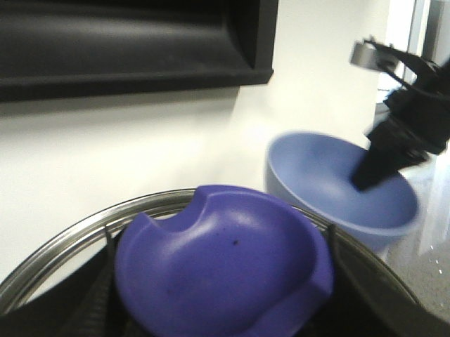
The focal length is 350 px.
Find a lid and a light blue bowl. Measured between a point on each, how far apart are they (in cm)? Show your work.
Lid: at (225, 267), depth ≈ 9.3 cm
Light blue bowl: at (330, 182), depth ≈ 37.9 cm
Gap in the image plane ≈ 11.5 cm
Depth gap = 37.9 - 9.3 = 28.6 cm
Total distance = sqrt(gap in the image plane^2 + depth gap^2) = sqrt(11.5^2 + 28.6^2) = 30.8 cm
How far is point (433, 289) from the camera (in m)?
0.535
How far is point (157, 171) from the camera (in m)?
0.513
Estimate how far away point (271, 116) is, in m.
0.617
